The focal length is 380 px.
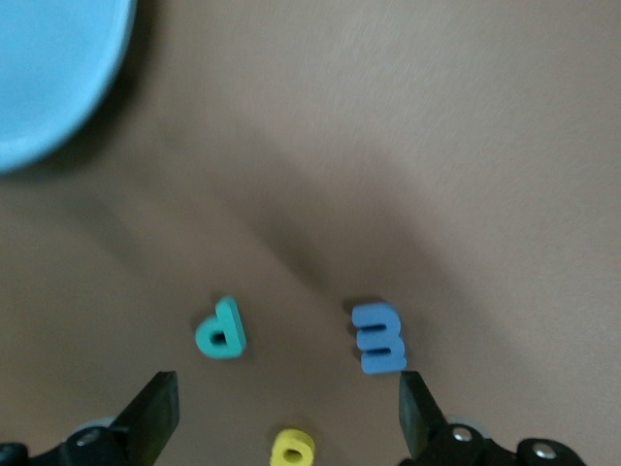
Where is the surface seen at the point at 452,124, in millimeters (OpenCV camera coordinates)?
(66, -53, 177)

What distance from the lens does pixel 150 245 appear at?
208 mm

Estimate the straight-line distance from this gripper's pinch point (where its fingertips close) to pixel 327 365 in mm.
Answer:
56

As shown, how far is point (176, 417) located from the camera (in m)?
0.149

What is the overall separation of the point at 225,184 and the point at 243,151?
0.020 metres

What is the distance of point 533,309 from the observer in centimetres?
19.5

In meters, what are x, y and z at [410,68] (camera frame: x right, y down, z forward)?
(0.045, -0.078, 0.173)

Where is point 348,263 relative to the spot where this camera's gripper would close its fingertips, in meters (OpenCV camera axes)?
(0.029, -0.048, 0.035)

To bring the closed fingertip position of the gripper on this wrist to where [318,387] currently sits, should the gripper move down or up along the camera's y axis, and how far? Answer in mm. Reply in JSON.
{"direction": "down", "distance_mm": 26}

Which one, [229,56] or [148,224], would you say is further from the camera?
[148,224]

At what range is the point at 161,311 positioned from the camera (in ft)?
0.716

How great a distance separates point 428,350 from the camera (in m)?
0.207

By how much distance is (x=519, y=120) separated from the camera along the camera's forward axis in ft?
0.568

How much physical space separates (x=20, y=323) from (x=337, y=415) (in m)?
0.202

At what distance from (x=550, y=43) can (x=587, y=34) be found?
15 millimetres

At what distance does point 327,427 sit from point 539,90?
0.213 metres

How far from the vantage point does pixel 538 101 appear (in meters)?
0.170

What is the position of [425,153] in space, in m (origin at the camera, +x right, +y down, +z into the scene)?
(0.054, -0.040, 0.181)

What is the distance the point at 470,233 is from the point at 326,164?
8.0 cm

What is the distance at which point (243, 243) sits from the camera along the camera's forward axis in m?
0.203

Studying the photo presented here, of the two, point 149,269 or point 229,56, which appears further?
point 149,269

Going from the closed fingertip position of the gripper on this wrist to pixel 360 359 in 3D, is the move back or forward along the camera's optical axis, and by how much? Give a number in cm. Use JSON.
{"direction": "forward", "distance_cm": 4.9}

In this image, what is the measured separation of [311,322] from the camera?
211 mm

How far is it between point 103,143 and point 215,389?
0.154 metres

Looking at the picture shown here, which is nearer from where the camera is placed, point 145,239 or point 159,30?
point 159,30
